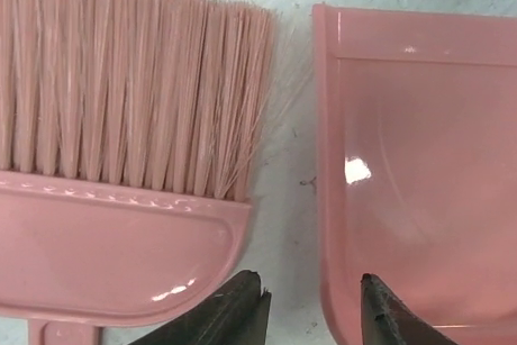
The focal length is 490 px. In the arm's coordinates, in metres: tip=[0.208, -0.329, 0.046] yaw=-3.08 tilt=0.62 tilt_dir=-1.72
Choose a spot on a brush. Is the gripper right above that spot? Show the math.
Brush: pixel (62, 84)
Going straight down, the gripper lands at: (300, 246)
Error right in the picture ≈ -0.077 m
Error up in the picture ≈ 0.059 m
Picture right, in the arm's axes = (cos(yaw), sin(yaw)) = (cos(-3.08), sin(-3.08)) = (-0.998, -0.062)
Picture up, in the arm's axes = (-sin(yaw), cos(yaw)) = (0.062, -0.998)
Move = error right × picture right + error up × picture up = -0.077 × (-0.998, -0.062) + 0.059 × (0.062, -0.998) = (0.081, -0.054) m
New position = tip + move = (0.208, -0.329) + (0.081, -0.054) = (0.289, -0.383) m
Length of the move = √(0.081² + (-0.054)²) = 0.097 m
Lined up (within 0.02 m)? 0.097 ≥ 0.02, so no
